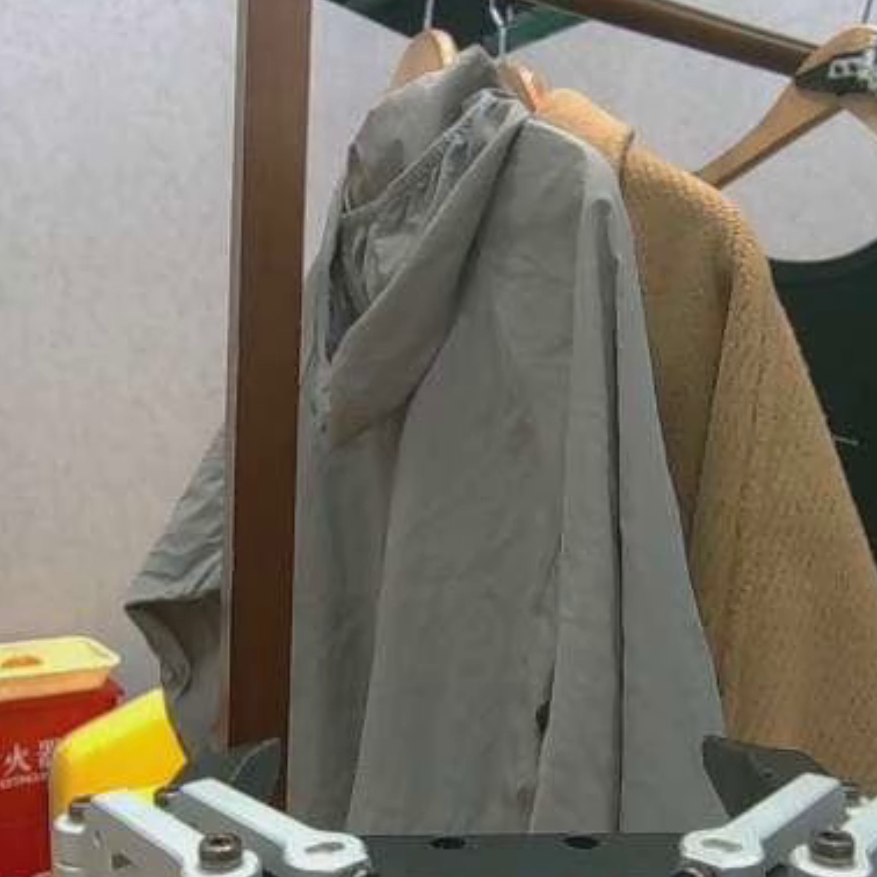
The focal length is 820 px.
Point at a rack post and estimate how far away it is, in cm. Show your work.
Position in the image: (261, 388)
Endpoints: (229, 359), (298, 361)
Apparent span = √((298 − 229)² + (361 − 359)²) = 69 px
Actual span ≈ 4.5 cm
Depth = focal length × actual span ÷ apparent span = 820 × 4.5 ÷ 69 = 53.5 cm
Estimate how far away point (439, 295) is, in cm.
46.3
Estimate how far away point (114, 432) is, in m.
1.688
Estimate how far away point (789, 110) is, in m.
0.517
